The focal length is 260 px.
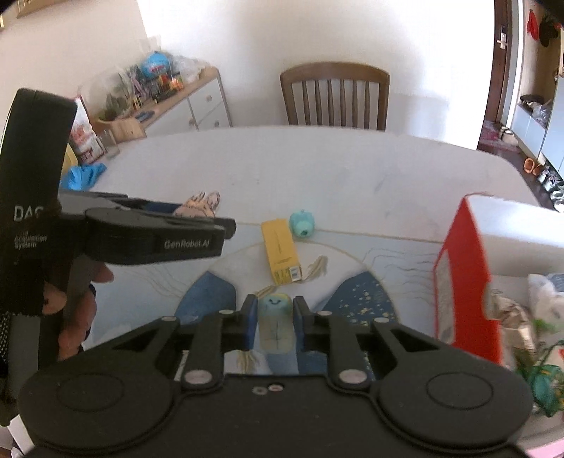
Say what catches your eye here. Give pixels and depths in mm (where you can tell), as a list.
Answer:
- red open box (465, 278): 175 mm
- yellow box (281, 250): 281 mm
- wooden chair (335, 95): 995 mm
- blue cloth (83, 174): 534 mm
- glass (108, 143)
- teal toy (302, 222): 322 mm

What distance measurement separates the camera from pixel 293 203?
1.238 ft

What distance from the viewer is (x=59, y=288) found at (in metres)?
0.098

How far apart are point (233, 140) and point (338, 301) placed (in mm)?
431

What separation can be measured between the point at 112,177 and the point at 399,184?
0.631 m

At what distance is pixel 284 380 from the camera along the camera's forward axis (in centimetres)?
5.7

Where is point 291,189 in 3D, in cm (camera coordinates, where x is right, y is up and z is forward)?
(2.2, 7.8, 40.0)

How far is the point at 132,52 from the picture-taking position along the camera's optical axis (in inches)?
34.19

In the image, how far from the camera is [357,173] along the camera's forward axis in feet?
1.330

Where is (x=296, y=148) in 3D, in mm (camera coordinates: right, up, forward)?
(36, 177, 481)

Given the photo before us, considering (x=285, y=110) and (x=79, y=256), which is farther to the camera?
(x=285, y=110)

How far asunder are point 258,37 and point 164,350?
1236 mm

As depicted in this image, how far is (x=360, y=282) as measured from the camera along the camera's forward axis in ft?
0.909

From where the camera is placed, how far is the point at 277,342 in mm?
129

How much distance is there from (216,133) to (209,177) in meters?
0.192

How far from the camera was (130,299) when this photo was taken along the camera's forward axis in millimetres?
301

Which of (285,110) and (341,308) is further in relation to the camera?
(285,110)

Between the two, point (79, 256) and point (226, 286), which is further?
point (226, 286)
